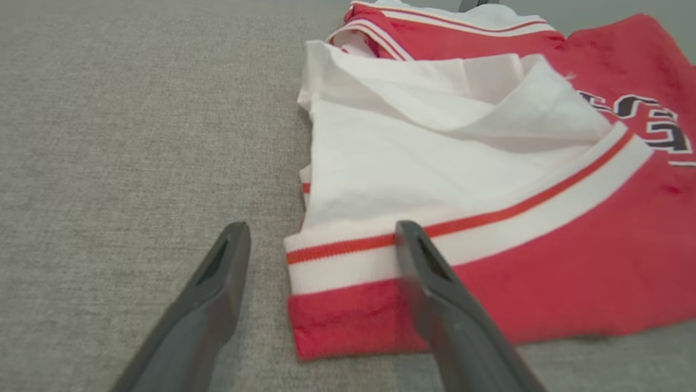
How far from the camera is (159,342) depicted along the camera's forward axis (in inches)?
2.53

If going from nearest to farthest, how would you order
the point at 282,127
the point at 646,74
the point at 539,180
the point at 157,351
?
the point at 157,351 → the point at 539,180 → the point at 282,127 → the point at 646,74

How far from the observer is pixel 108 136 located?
14.3 centimetres

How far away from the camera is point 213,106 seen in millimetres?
166

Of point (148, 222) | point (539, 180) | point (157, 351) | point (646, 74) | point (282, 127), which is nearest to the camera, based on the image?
point (157, 351)

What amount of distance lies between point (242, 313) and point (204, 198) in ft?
0.15

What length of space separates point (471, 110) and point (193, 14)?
19.2 centimetres

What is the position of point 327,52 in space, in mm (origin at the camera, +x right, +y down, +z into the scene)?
(-9, -58, 150)

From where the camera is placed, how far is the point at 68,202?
119 mm

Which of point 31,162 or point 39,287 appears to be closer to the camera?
point 39,287

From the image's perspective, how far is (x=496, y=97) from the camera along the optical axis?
0.16m

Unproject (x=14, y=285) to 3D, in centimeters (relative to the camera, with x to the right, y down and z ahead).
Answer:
(-9.7, 2.6, 9.8)

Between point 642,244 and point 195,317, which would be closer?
point 195,317

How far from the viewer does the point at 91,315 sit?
97mm

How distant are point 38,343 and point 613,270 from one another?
175 millimetres

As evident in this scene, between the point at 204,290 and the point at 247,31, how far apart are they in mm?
196

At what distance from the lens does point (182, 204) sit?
0.412 feet

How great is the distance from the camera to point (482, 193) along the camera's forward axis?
0.429 feet

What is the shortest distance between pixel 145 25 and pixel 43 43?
0.179ft

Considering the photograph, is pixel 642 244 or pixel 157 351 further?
pixel 642 244

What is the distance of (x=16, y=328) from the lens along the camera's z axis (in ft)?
0.30

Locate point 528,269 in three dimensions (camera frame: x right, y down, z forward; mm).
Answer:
(58, 24, 119)

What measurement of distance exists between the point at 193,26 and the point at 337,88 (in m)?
0.13
